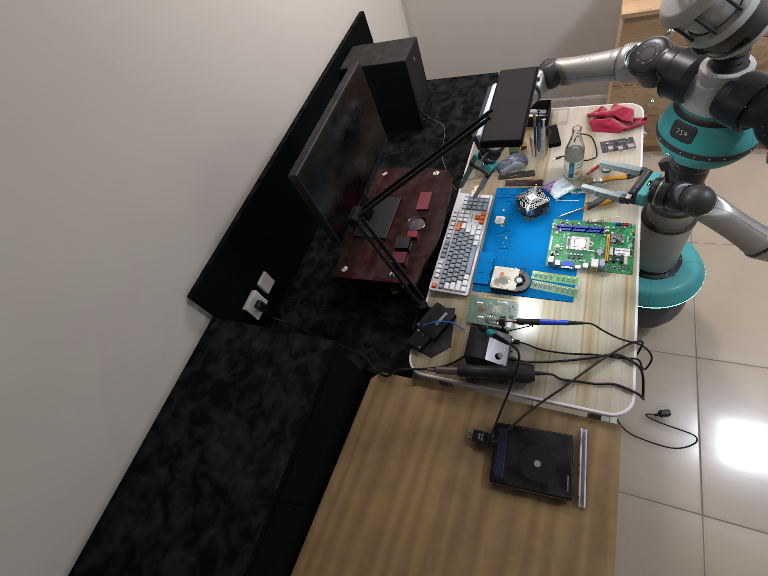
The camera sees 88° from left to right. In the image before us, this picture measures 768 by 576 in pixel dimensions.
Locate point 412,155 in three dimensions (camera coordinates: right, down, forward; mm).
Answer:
(134, -624, 1877)

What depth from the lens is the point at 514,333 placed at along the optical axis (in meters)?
1.18

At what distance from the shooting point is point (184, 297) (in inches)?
49.59

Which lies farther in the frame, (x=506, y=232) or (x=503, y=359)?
(x=506, y=232)

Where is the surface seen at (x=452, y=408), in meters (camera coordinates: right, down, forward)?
(0.197, 0.347, 1.148)

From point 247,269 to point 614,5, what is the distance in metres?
2.30

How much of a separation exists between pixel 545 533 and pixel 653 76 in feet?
3.86

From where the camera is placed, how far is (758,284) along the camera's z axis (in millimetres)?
1742

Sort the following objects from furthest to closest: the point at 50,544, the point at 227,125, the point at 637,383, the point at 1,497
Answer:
the point at 637,383
the point at 227,125
the point at 50,544
the point at 1,497

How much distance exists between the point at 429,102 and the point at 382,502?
1764mm

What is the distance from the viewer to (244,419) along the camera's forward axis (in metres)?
1.11

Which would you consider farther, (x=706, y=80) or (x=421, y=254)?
(x=421, y=254)

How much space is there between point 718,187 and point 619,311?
1.51 meters

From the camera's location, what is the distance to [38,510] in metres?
0.96

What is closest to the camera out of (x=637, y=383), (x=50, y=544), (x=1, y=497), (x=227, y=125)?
(x=1, y=497)

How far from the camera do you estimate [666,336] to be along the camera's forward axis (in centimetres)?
174.4

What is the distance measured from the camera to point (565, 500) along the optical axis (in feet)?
3.13

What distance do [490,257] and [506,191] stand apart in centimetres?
30.4

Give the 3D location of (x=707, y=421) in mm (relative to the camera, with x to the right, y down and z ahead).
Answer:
(1251, 516, 1542)

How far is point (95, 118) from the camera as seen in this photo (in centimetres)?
97.5

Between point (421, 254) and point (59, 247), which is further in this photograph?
point (421, 254)

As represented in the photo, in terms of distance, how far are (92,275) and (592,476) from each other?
1.33 m

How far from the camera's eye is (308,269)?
1695 mm
